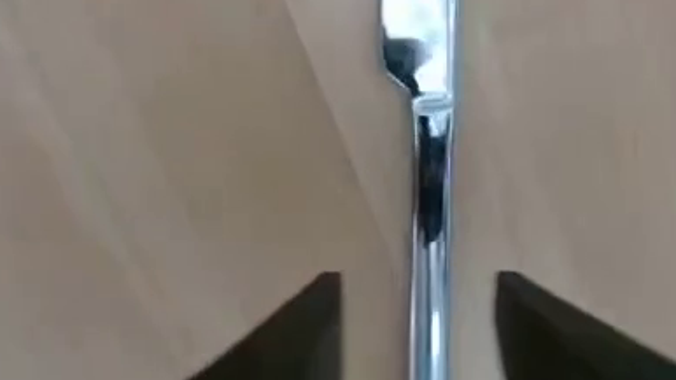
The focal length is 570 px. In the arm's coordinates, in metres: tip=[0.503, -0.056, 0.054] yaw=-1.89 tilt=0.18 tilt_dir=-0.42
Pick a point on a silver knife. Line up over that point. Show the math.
Silver knife: pixel (419, 140)
Spot straight below the gripper: (397, 228)
Error right in the picture: about 0.005 m
Error up in the picture: about 0.025 m
Picture right, in the arm's axes = (cos(yaw), sin(yaw)) = (cos(-1.89), sin(-1.89)) = (-0.314, -0.949)
Picture up, in the arm's axes = (-sin(yaw), cos(yaw)) = (0.949, -0.314)
Move = error right * picture right + error up * picture up = 0.005 * (-0.314, -0.949) + 0.025 * (0.949, -0.314) = (0.022, -0.013) m
New position = tip + move = (0.503, -0.056) + (0.022, -0.013) = (0.525, -0.069) m
Length of the move = sqrt(0.022^2 + (-0.013)^2) = 0.026 m
Lined up to begin with (within 0.02 m)? 0.026 >= 0.02, so no
